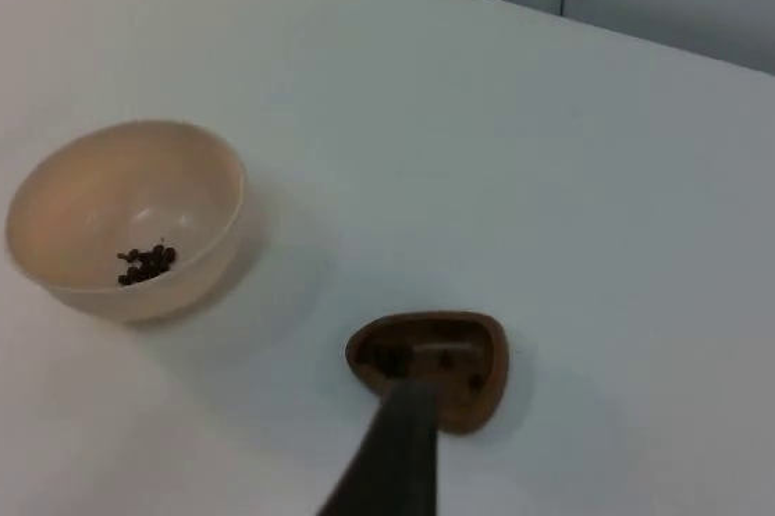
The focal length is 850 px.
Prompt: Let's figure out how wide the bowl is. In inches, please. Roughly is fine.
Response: 6 inches.

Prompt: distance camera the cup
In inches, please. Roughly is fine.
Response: 20 inches.

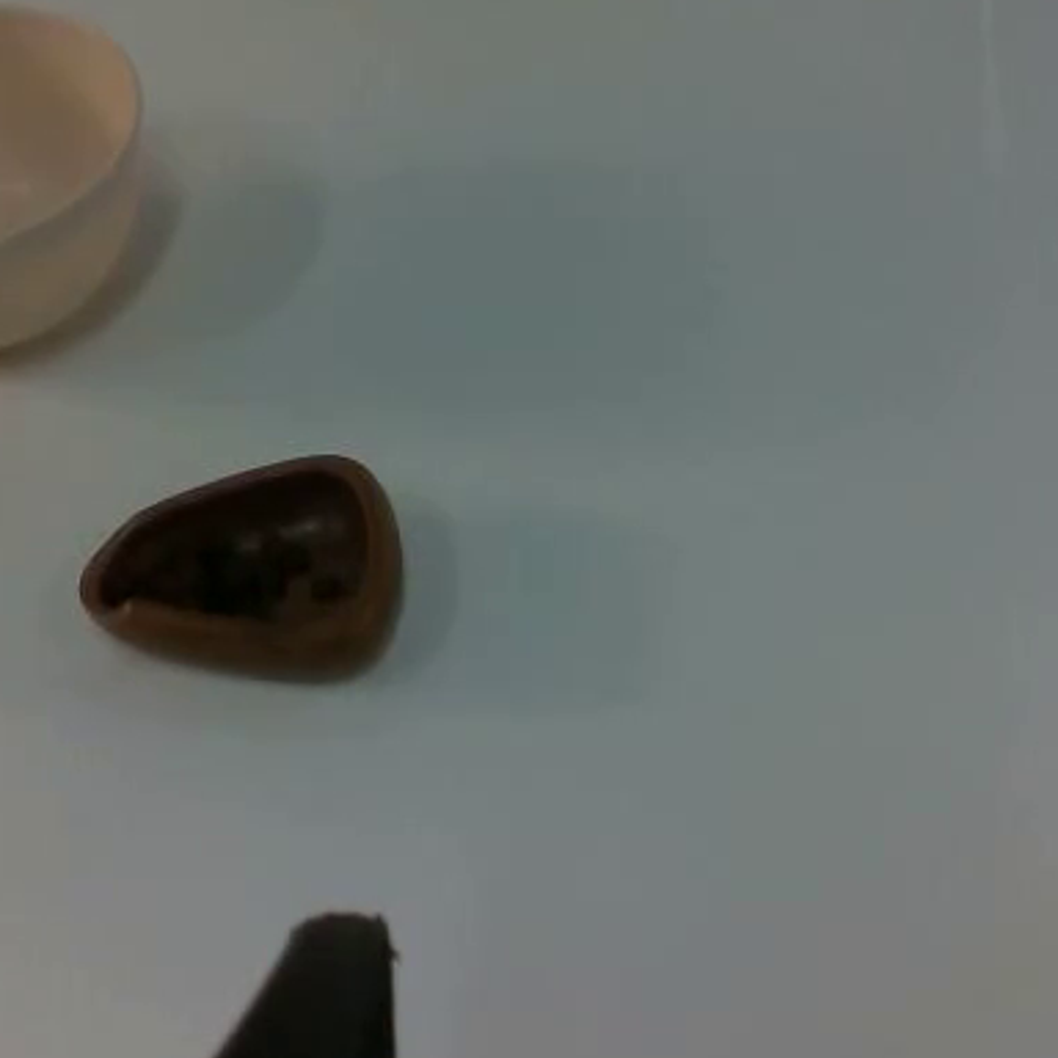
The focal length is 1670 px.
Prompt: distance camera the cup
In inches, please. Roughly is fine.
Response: 20 inches.

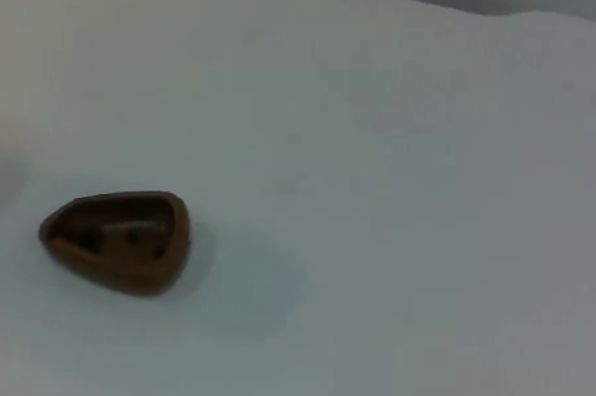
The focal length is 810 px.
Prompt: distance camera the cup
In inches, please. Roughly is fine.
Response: 21 inches.

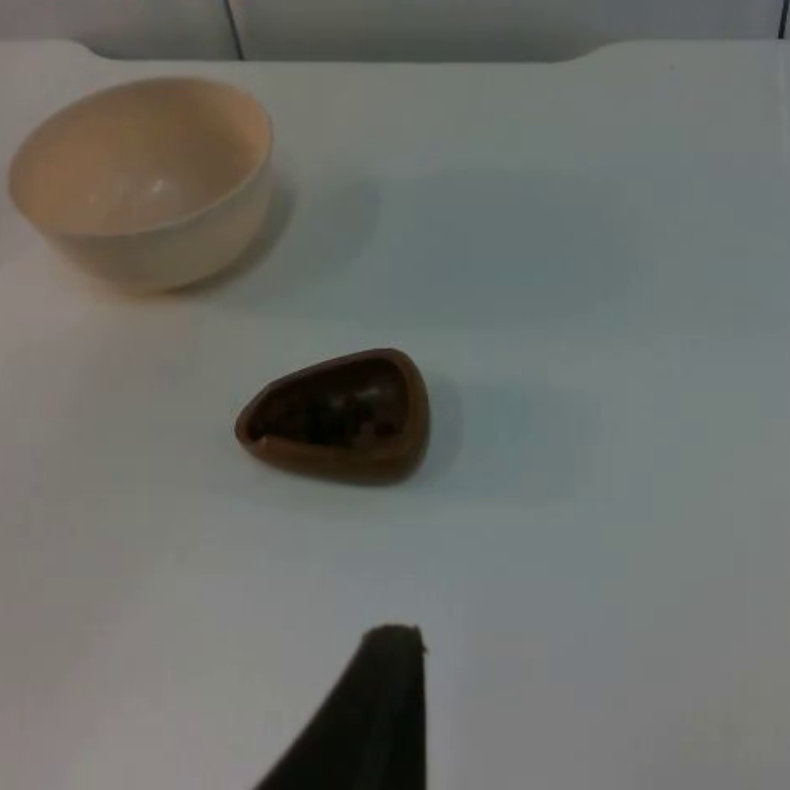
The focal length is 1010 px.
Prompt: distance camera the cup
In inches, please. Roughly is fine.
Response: 20 inches.

